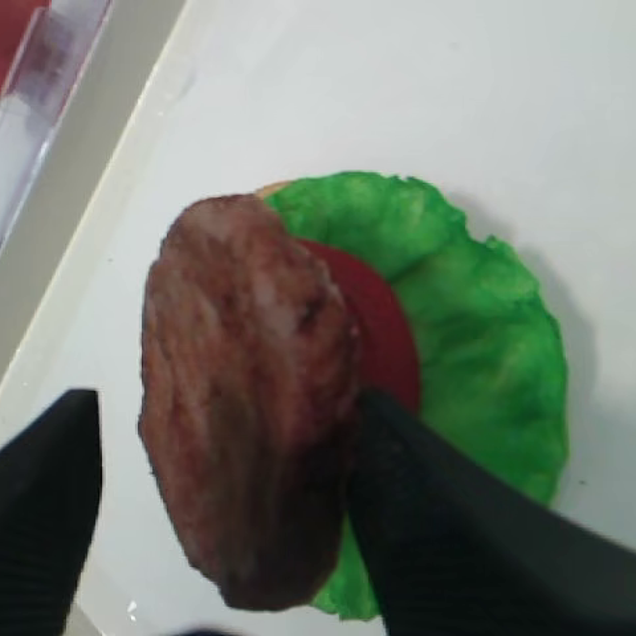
Operator: Could you tell me the side and height adjustment to line the gripper up with the meat patty at 248,398?
Robot: right 0.2 inches / up 0.5 inches
